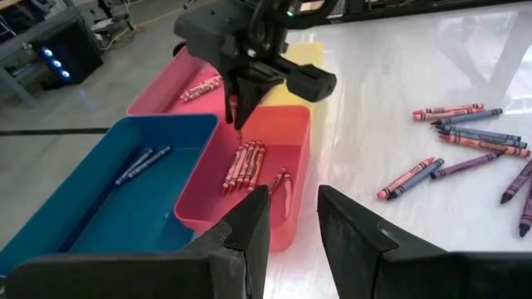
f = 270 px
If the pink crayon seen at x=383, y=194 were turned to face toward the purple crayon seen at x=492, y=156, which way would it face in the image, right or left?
right
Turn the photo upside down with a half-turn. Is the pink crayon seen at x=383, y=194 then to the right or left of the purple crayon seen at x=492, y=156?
right
